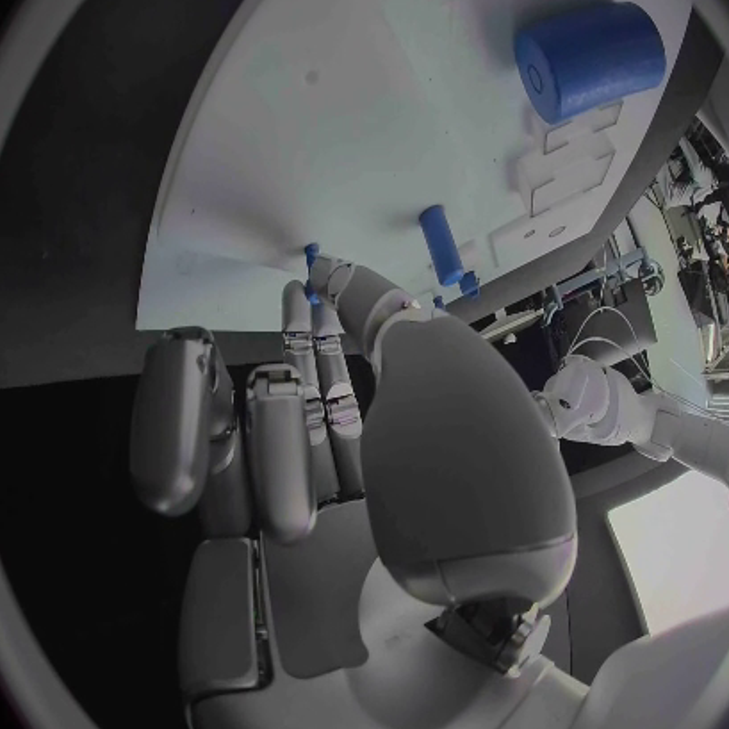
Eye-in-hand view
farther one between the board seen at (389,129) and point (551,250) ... Point (551,250)
